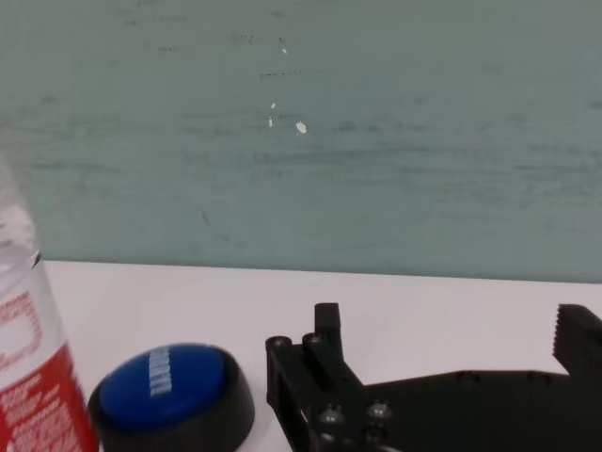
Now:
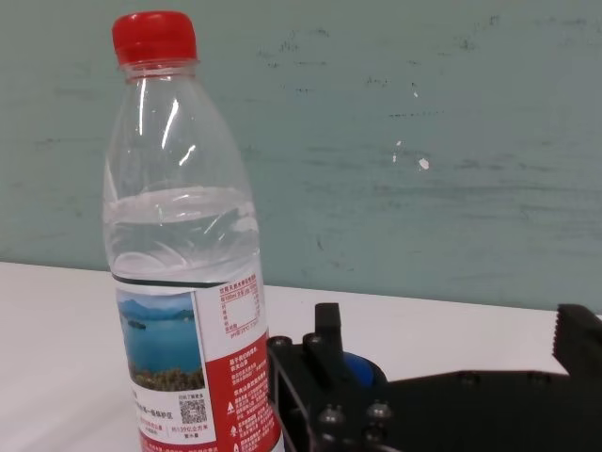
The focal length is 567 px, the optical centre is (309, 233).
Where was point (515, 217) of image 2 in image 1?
[398, 180]
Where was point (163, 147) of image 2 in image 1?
out of view
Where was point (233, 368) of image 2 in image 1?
[9, 404]
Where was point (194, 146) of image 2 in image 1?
out of view
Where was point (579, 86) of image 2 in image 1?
[452, 36]
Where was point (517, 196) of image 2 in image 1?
[398, 158]
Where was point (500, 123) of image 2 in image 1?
[375, 81]
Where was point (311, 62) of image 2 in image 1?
[172, 17]
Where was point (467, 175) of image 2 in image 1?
[347, 138]
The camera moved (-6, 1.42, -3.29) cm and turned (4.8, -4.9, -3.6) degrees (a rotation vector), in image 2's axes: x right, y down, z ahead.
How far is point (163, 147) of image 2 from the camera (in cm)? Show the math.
Same point in image 1: out of view, so can't triangulate
Estimated depth ≈ 21.8 cm
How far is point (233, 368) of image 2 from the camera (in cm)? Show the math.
Same point in image 1: (9, 404)
Lens distortion: small
Without the rotation = (9, 404) rotated by (-4.8, 4.9, 3.6) degrees = (50, 431)
Disparity in x = 50 - 233 = -183 px
Pixels from centre = 50 - 309 = -259 px
Depth = (focal length * move right - pixels from centre * move ahead) / disparity = (567 * (-6) - (-259) * (-3.29)) / (-183) = (-3402 - 852.11) / (-183) = -4254.11 / (-183) = 23.2 cm
